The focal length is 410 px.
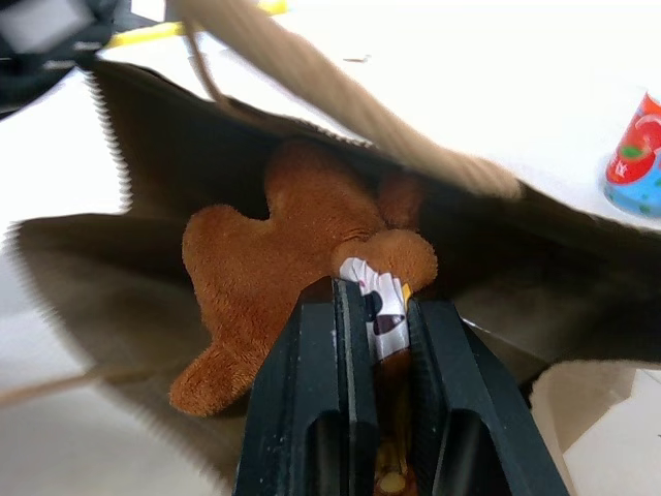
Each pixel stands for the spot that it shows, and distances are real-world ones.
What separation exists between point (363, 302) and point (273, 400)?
0.025 m

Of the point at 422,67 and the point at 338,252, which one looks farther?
the point at 422,67

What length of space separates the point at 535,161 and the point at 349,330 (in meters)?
0.360

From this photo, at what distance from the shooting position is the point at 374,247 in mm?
93

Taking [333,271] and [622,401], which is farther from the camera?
[622,401]

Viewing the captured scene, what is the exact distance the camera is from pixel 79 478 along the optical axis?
0.578ft

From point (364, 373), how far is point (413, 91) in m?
0.474

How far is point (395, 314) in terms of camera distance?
3.02 inches

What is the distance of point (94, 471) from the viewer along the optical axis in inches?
6.96

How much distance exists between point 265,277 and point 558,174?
1.078 feet

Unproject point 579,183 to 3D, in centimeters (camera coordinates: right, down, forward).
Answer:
(21.2, -5.3, 33.7)

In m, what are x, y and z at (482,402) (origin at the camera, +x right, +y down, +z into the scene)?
(0.023, 0.023, 0.060)

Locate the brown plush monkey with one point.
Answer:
(274,273)

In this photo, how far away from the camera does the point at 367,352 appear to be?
65 millimetres

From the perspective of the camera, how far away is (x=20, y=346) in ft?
0.643

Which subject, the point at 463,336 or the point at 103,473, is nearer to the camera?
the point at 463,336

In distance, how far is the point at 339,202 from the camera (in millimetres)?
112

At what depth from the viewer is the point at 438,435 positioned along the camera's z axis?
0.062 meters
